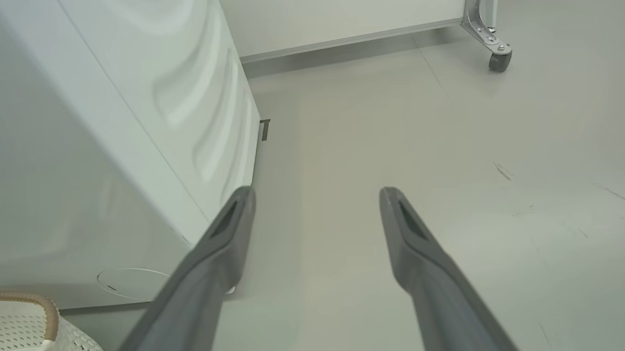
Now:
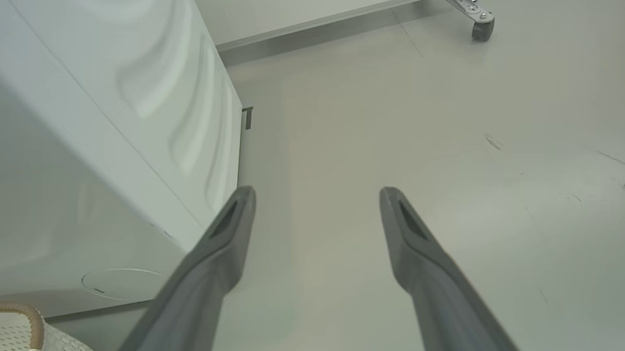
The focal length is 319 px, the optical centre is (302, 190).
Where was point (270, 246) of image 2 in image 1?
[278, 257]
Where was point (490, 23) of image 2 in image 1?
[507, 55]
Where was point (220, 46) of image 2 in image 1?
[243, 59]
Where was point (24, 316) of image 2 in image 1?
[40, 307]
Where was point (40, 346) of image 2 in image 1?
[54, 337]
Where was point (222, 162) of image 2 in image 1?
[238, 172]
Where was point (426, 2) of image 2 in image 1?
[446, 30]
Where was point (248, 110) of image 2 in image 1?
[265, 121]
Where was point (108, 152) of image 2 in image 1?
[139, 158]
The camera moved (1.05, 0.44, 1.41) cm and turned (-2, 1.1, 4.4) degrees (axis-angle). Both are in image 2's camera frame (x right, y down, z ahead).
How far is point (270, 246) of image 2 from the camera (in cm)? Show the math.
In image 1: (278, 257)
Lens distortion: small
Corrected for the turn = (278, 257) rotated by (2, -1.1, -4.4) degrees = (277, 247)
Parallax in x = 277 − 270 = 7 px, too small to triangulate
Estimated depth ≈ 51.7 cm
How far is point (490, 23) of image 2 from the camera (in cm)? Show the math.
In image 1: (507, 55)
Lens distortion: small
Corrected for the turn = (507, 55) rotated by (2, -1.1, -4.4) degrees = (490, 28)
Parallax in y = 28 − 23 = 5 px, too small to triangulate
Estimated depth ≈ 74.5 cm
